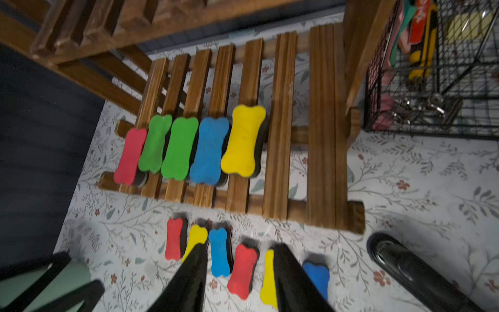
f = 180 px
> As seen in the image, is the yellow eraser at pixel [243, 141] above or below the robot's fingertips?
above
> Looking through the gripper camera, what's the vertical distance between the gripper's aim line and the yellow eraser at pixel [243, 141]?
up: 1.8 centimeters
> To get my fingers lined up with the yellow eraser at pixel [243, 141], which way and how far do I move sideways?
right: 0.1 centimeters
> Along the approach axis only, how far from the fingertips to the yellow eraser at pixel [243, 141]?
10.3 centimeters
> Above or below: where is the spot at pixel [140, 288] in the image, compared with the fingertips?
below
